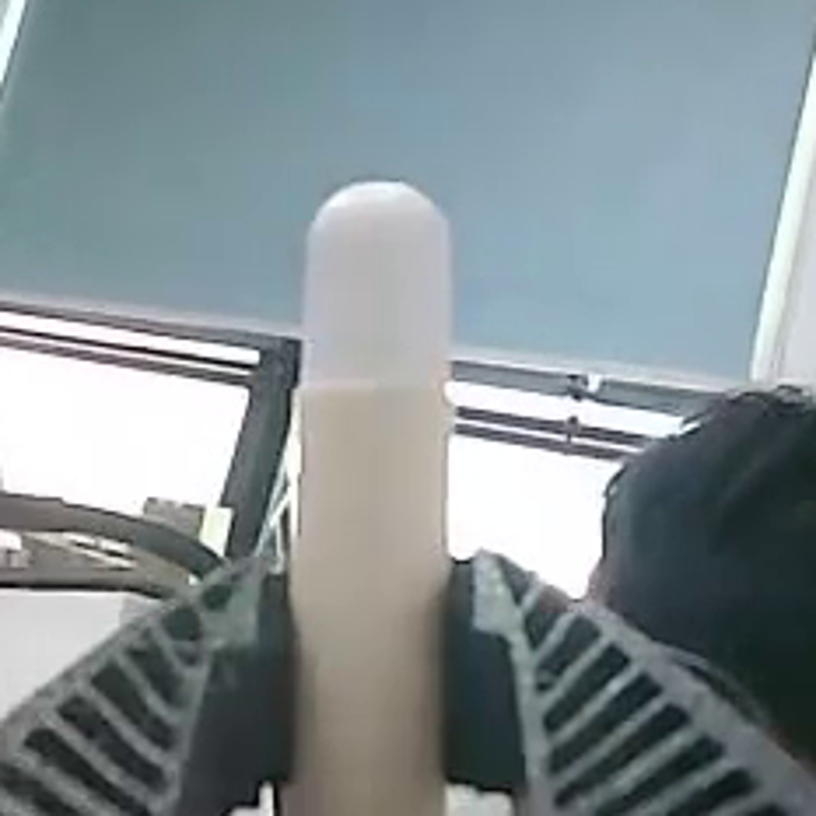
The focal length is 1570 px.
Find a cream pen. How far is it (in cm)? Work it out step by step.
Position in the image: (376, 408)
Edge pixels: (299, 676), (435, 679)
Span in pixels = sqrt((435 - 299)^2 + (679 - 676)^2) = 136 px
Physical span ≈ 1.2 cm
Distance from the camera = focal length * physical span / span in pixels = 1570 * 1.2 / 136 = 13.9 cm
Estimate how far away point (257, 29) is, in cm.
295.5
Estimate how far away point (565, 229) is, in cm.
248.7
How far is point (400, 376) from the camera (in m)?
0.137
